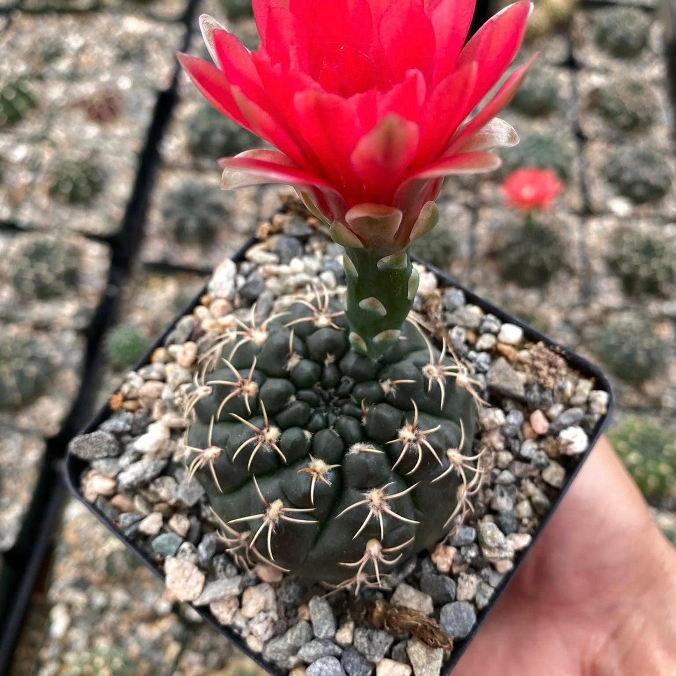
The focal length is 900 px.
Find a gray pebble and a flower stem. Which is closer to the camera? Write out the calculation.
Gray pebble: at (95, 446), depth ≈ 18.5 cm
Flower stem: at (377, 297), depth ≈ 14.2 cm
Depths: 14.2 < 18.5
Answer: flower stem
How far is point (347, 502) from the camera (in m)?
0.149
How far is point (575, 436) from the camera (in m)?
0.183
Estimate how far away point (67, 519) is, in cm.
26.3
